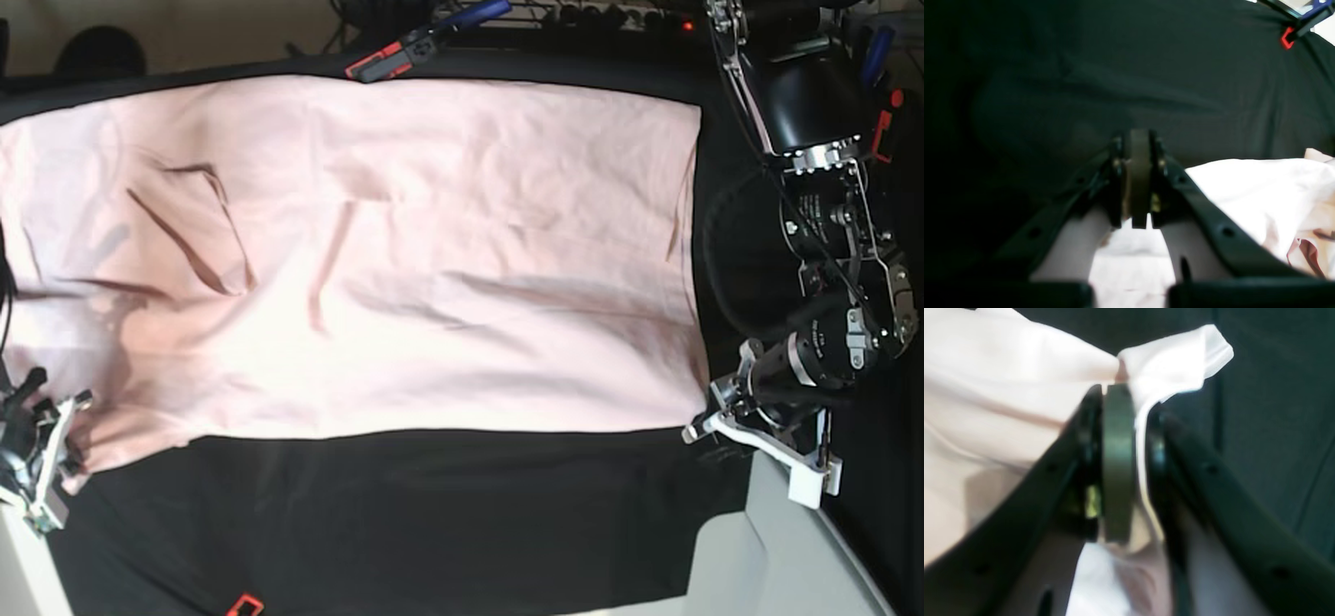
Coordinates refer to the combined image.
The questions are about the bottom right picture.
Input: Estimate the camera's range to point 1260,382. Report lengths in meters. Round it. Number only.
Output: 0.26
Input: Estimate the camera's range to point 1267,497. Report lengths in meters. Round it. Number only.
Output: 0.27
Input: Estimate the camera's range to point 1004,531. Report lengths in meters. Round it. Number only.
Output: 0.07
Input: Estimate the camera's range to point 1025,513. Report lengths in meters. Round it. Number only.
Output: 0.07
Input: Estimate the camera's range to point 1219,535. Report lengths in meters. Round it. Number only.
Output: 0.07
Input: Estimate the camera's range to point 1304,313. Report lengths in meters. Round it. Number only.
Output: 0.27
